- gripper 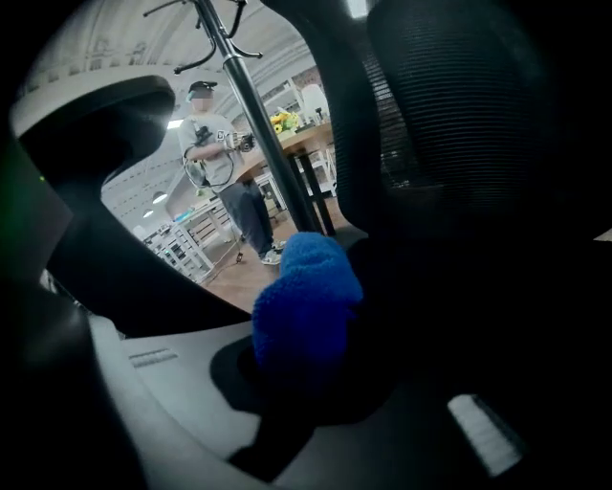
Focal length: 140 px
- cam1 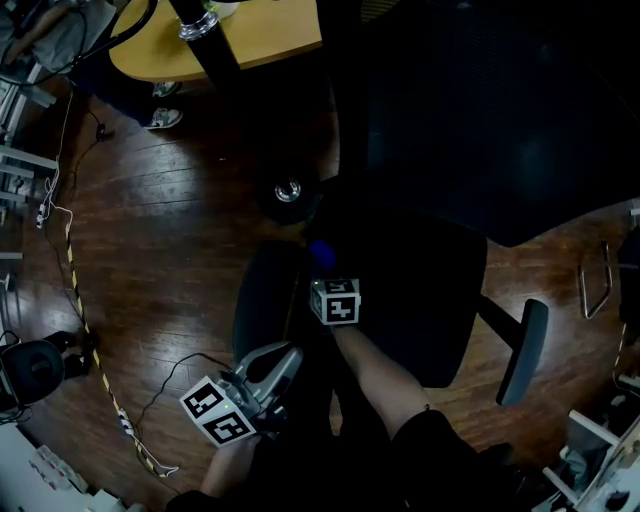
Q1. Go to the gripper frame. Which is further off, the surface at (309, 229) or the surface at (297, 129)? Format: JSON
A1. {"value": "surface at (297, 129)"}

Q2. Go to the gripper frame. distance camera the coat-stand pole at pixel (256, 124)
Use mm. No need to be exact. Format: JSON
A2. {"value_mm": 248}

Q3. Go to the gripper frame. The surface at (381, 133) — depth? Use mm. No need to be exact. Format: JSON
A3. {"value_mm": 94}

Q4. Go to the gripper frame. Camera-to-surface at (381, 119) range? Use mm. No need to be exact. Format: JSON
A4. {"value_mm": 86}

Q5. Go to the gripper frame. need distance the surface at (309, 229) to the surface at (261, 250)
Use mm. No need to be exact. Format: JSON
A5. {"value_mm": 925}

